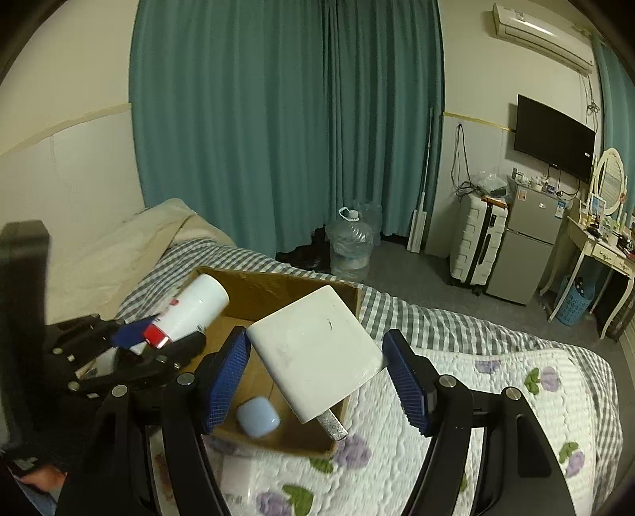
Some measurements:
<question>Can you tell how much farther the camera is from the surface at (476,232) than from the surface at (181,408)? I need it in mm. Digits only.</question>
<answer>1169</answer>
<question>Can you tell how much farther the camera is from the bed at (496,380) than from the surface at (301,326)? I need it in mm. Digits only.</question>
<answer>143</answer>
<question>Can you tell how much farther the camera is from the surface at (416,124) than from the surface at (495,191)? I need it in mm. Digits only.</question>
<answer>384</answer>
<question>Can you tell how much farther the camera is from the surface at (218,84) than from the surface at (475,338)? I need it in mm. Digits only.</question>
<answer>534</answer>
<question>How far apart, point to point, are the bed at (496,380) and the surface at (416,124)? I need it in mm. Digits only.</question>
<answer>1807</answer>
